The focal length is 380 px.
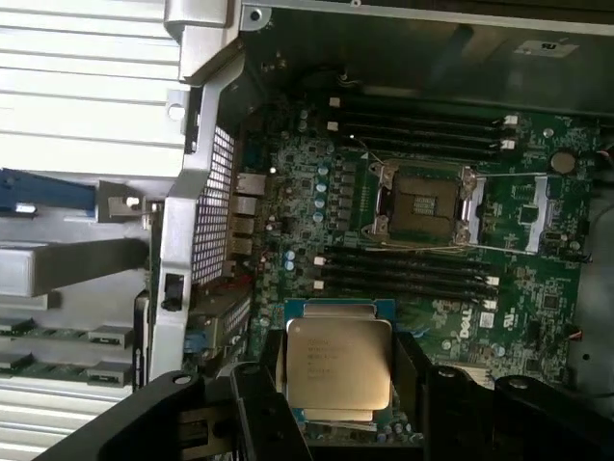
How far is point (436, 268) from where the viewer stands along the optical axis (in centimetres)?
33.5

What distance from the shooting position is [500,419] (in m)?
0.093

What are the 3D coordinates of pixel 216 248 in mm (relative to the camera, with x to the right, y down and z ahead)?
(-68, 14, 287)

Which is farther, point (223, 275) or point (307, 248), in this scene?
point (307, 248)

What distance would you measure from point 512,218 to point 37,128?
0.464 meters

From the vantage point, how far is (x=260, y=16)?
0.632 feet

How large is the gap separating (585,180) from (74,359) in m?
0.503

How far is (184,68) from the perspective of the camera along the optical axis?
19.7 centimetres

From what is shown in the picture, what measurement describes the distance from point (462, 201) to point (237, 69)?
222mm

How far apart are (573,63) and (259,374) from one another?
263 mm

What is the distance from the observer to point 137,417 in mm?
79

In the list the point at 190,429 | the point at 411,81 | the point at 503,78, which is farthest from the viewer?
the point at 411,81

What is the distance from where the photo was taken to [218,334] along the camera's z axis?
244 millimetres

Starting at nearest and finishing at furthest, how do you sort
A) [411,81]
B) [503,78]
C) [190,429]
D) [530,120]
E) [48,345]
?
[190,429], [503,78], [411,81], [530,120], [48,345]

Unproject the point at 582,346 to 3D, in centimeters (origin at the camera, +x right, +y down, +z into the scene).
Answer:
(25.0, 10.6, 34.0)

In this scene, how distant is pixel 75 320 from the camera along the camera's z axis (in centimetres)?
37.0

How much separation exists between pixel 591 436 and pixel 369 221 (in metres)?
0.269

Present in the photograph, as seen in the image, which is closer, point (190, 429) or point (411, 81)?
point (190, 429)

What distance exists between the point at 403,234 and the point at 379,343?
0.214 meters

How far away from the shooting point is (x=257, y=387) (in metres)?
0.092

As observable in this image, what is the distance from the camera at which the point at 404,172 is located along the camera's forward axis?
336 mm

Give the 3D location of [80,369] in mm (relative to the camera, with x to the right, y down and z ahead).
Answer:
(-220, 135, 362)

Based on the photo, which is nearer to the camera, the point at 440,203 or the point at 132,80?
the point at 440,203
